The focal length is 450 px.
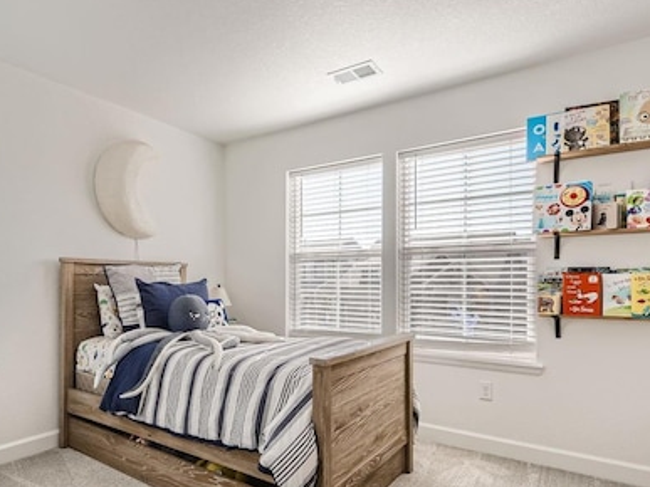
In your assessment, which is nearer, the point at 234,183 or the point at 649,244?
the point at 649,244

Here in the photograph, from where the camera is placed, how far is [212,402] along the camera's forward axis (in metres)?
1.99

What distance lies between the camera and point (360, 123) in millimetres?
3629

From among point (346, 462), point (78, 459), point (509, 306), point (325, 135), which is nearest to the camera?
point (346, 462)

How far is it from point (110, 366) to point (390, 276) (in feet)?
6.76

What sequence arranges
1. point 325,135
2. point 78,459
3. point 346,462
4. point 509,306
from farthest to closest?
point 325,135 → point 509,306 → point 78,459 → point 346,462

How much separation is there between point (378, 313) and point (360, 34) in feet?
6.35

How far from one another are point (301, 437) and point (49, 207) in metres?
2.33

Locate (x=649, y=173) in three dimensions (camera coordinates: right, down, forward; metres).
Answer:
(1.73, -0.36, 2.69)

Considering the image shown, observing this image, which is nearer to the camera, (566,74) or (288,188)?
(566,74)

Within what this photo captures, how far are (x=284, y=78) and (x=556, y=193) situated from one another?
5.95 feet

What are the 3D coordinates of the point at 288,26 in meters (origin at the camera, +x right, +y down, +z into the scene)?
(-0.21, -1.12, 2.42)

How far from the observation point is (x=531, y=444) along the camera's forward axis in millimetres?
2830

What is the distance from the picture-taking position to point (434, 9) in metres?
2.36

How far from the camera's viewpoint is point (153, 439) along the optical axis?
222 cm

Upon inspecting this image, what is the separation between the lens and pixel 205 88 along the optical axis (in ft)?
10.2

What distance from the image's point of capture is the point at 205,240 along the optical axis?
161 inches

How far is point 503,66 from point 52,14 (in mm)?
2572

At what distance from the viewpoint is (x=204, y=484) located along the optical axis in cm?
202

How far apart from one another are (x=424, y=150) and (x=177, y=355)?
2.25 meters

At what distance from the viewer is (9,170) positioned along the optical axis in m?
2.63

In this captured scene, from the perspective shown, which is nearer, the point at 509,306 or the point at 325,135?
the point at 509,306

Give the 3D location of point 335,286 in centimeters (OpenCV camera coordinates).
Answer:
(6, 37, 371)
